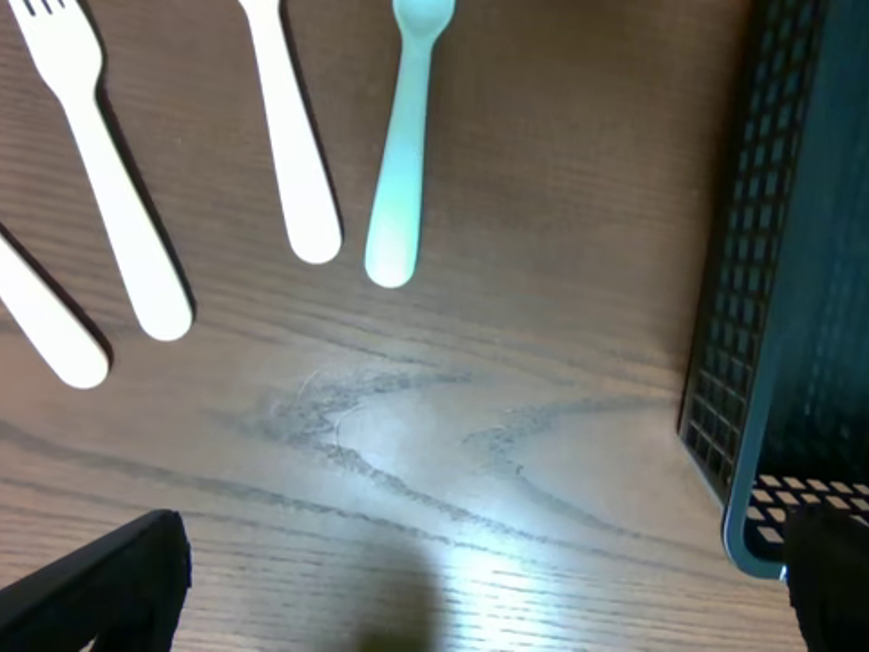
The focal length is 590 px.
Query: If I tell the robot to shift its gripper leftward in the camera frame, will that help it reach the fork near (58, 33)?
Result: Yes
Query: Would swinging the camera right bring the fork near (58, 33) closer to the middle of the image?
Result: No
Query: Reading the image from its top edge downward, does the white spoon near (58, 335) come before the fork near (58, 33)?
Result: No
Query: To approach the white spoon near (58, 335) from its side facing toward the gripper, should you come in from the right or left, in the camera's view?
Result: Right
Query: In top-left-origin pixel coordinates, would checking whether the y of the white spoon near (58, 335) is below the y of the fork near (58, 33) numerically return true?
Result: No
